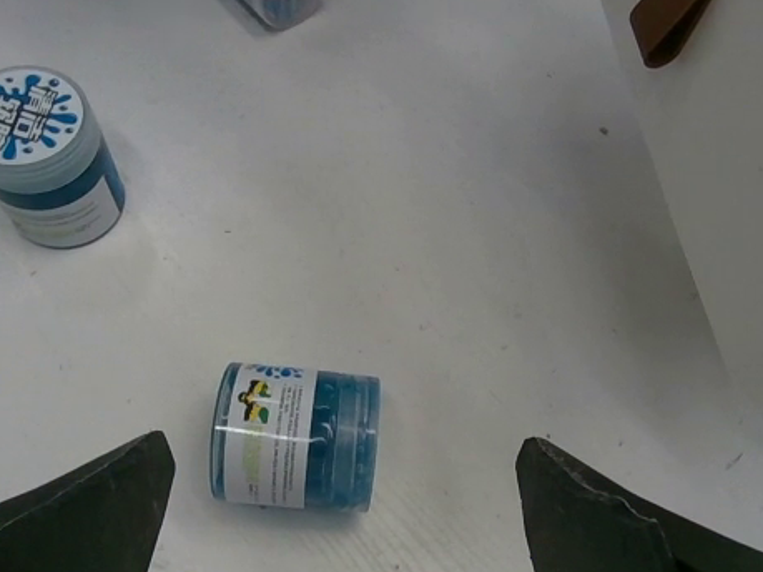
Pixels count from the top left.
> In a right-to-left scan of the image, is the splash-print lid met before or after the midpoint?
after
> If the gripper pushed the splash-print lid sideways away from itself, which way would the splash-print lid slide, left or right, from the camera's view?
left
